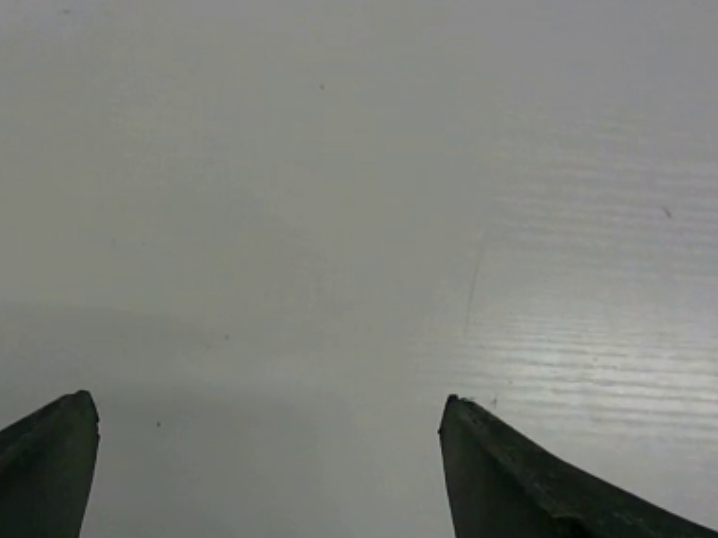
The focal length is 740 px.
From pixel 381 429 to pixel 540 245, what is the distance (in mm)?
88

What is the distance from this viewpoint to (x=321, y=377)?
0.885 feet

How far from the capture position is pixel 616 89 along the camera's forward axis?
0.936ft

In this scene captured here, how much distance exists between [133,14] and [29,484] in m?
0.227

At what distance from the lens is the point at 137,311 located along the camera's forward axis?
0.894 ft

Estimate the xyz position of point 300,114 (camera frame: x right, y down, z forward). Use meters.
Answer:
(-0.023, -0.058, 0.284)

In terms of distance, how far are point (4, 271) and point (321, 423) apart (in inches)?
5.27

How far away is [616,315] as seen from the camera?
27.4 cm

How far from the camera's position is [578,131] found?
28.3 cm

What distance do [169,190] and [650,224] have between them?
0.583 ft

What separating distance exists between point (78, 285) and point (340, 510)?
12.9 cm

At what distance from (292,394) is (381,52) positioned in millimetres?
133

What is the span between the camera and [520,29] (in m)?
0.289

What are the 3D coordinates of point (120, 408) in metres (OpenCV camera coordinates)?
(-0.089, 0.052, 0.268)

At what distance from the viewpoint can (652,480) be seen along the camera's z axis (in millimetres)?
265

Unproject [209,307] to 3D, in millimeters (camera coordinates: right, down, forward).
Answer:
(-56, 15, 273)

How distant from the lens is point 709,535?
83 mm

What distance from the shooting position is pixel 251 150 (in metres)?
0.281

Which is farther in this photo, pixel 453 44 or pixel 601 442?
pixel 453 44

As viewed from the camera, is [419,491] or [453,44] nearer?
[419,491]
